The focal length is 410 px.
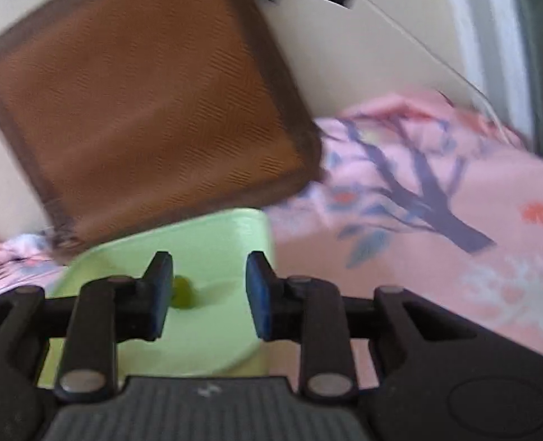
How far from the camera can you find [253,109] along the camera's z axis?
482mm

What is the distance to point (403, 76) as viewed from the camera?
512 millimetres

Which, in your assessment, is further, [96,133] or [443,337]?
[96,133]

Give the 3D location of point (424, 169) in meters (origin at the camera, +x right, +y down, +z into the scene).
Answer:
(0.147, -0.045, 0.380)

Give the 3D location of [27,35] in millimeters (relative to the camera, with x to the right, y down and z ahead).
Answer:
(-297, -224, 415)

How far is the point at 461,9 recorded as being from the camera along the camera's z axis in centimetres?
45.8

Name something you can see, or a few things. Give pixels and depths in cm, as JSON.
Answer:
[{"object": "green tray", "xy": [216, 235], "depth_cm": 32.0}, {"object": "pink bedsheet", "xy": [468, 207], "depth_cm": 30.6}]

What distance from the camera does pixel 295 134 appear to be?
49.9cm

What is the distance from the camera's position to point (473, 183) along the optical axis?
0.331m

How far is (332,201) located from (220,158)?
171 millimetres

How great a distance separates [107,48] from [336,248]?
1.139ft

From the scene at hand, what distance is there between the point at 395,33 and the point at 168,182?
34.9 cm

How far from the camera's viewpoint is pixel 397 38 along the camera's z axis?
490 millimetres

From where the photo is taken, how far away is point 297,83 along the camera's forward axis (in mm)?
500

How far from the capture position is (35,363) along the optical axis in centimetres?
7.2

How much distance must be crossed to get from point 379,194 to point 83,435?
35.1 cm

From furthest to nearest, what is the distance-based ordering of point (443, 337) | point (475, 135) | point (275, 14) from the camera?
point (275, 14), point (475, 135), point (443, 337)

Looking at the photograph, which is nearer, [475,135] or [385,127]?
[475,135]
